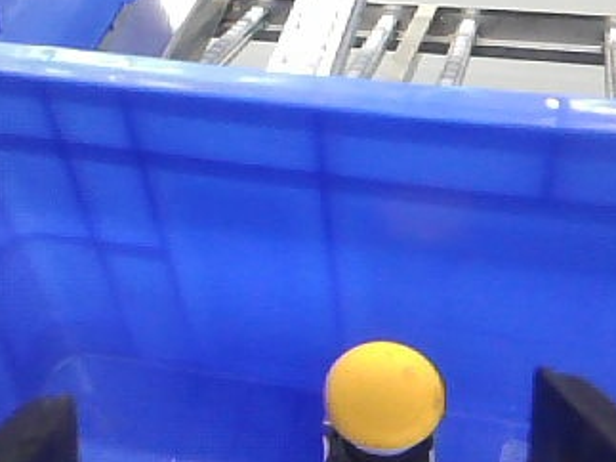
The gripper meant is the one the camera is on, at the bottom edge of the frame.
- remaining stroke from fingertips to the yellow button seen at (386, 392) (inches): 6
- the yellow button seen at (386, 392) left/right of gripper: right
